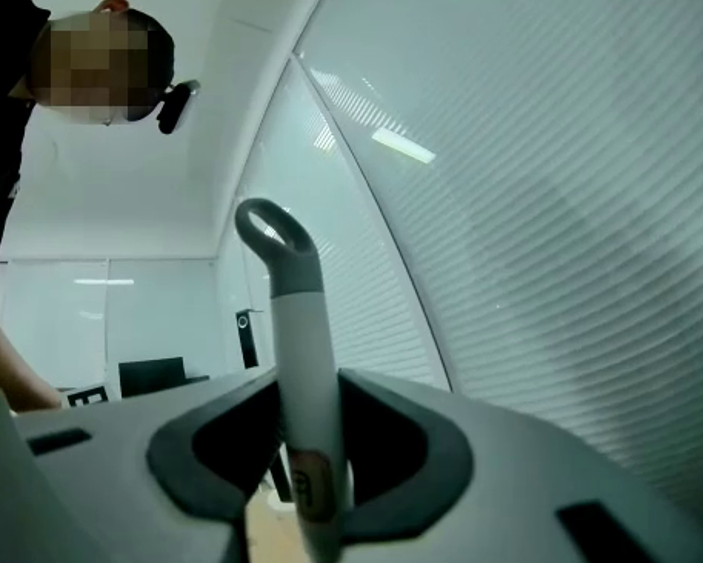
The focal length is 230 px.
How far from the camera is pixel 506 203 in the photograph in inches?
14.51

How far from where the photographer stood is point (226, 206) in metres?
1.90

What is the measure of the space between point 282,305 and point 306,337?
0.02 meters

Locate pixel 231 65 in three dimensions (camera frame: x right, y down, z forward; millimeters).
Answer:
(-1085, -2031, 1468)

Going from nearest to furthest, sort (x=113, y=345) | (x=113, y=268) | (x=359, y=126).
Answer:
(x=359, y=126)
(x=113, y=345)
(x=113, y=268)

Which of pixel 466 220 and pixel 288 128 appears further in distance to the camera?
pixel 288 128

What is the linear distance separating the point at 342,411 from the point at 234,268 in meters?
1.91

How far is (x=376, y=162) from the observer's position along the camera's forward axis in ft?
1.91

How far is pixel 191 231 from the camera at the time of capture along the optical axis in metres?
2.38

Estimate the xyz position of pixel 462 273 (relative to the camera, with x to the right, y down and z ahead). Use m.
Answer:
(0.222, -0.014, 0.451)

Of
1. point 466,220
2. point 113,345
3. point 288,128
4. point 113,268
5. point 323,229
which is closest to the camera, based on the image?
point 466,220

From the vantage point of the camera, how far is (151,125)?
5.418ft

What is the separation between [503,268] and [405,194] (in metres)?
0.27

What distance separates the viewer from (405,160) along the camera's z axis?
51.6cm

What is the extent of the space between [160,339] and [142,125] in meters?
2.33

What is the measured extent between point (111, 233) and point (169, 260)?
79.7cm

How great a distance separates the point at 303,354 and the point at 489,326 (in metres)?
0.44

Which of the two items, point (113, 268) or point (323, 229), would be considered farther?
point (113, 268)

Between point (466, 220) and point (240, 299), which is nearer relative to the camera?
point (466, 220)

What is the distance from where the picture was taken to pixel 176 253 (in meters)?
2.18

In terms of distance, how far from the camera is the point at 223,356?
2.14 metres

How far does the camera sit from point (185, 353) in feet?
6.31

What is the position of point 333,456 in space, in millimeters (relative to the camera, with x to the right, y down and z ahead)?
(-6, 70, 83)
